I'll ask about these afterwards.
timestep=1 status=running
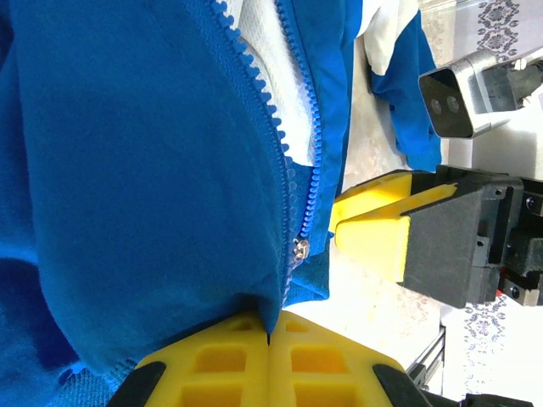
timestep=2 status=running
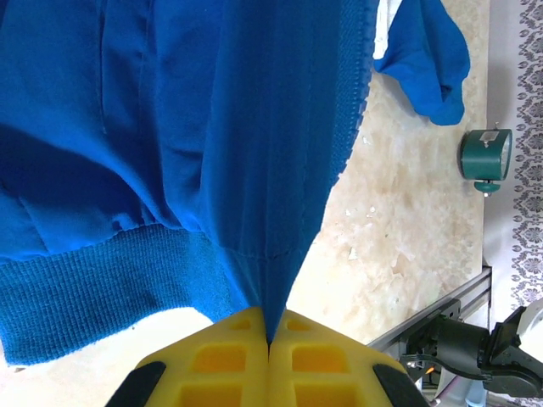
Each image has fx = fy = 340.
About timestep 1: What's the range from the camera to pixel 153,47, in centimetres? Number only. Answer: 8.5
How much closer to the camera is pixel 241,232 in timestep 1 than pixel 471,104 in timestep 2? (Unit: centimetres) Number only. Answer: 47.7
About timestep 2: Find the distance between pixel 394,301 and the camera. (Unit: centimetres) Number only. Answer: 39.7
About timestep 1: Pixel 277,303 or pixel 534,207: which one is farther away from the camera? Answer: pixel 534,207
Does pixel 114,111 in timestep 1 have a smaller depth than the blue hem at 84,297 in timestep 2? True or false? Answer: true
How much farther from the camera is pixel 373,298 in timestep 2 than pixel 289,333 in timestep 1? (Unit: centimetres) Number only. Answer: 28.6
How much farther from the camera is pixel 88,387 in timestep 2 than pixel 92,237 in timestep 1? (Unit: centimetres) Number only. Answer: 9.0
